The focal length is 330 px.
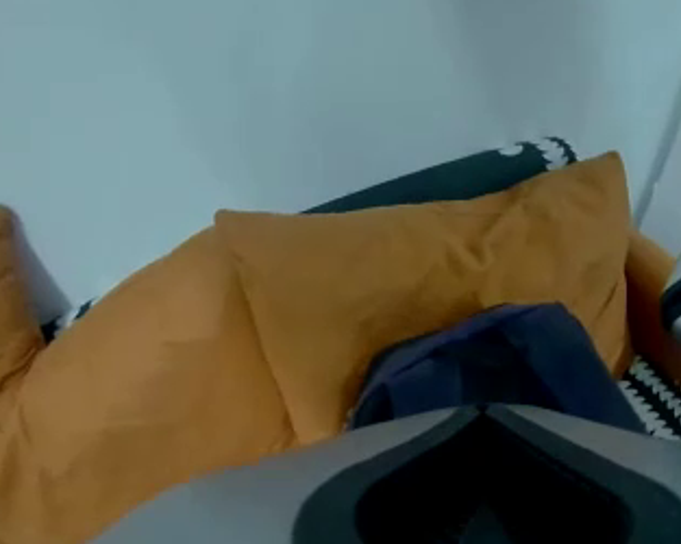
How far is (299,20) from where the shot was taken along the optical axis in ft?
0.968

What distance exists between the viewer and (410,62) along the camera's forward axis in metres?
0.341

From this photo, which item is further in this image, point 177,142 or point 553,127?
point 553,127

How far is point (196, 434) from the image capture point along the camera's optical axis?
30.4 cm

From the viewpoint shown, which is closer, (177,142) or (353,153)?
(177,142)

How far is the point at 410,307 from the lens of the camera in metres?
0.270

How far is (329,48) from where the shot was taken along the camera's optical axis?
12.51 inches

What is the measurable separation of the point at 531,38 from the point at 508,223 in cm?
28.4

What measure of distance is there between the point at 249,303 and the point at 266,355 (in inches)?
1.84

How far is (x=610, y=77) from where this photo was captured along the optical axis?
0.386 m

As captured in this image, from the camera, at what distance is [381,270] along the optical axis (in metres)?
0.269

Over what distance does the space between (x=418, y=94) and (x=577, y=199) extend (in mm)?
243

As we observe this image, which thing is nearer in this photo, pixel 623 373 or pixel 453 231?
pixel 453 231

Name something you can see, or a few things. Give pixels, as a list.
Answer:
- dark blue backpack [499, 351]

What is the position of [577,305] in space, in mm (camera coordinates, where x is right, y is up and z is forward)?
(266, -44, 308)

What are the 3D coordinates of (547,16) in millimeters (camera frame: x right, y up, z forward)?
(250, 360, 312)

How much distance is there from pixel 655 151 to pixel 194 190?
95.9 cm

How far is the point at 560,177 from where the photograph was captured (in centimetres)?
34.6
